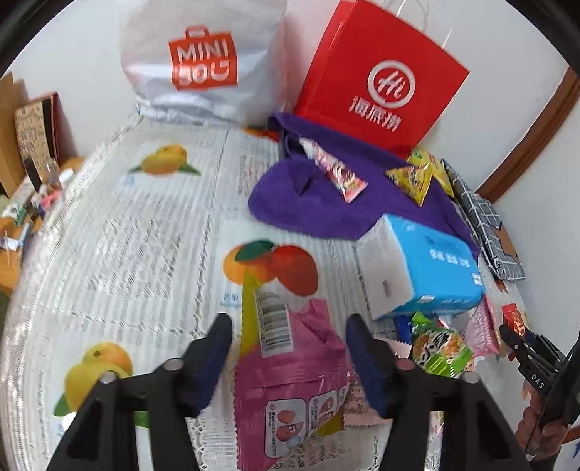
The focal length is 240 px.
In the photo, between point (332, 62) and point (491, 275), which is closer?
point (332, 62)

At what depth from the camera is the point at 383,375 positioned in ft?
0.22

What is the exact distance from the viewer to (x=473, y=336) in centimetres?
17.0

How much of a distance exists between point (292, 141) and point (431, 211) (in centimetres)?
27.0

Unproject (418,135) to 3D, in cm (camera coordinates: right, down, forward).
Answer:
(23.7, -19.1, 36.7)

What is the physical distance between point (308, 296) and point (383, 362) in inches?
4.75

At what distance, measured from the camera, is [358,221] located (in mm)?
224

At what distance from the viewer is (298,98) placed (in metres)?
0.41

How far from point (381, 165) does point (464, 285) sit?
272 millimetres

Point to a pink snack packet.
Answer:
(293, 376)

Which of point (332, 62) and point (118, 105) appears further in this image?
point (118, 105)

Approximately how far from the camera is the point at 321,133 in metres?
0.35

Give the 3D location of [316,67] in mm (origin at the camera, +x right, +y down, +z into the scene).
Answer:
(43, -283, 321)

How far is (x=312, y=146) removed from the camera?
12.63 inches

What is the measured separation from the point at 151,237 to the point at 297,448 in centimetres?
19.5

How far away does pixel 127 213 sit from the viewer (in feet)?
0.60

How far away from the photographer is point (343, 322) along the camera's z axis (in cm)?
18.6
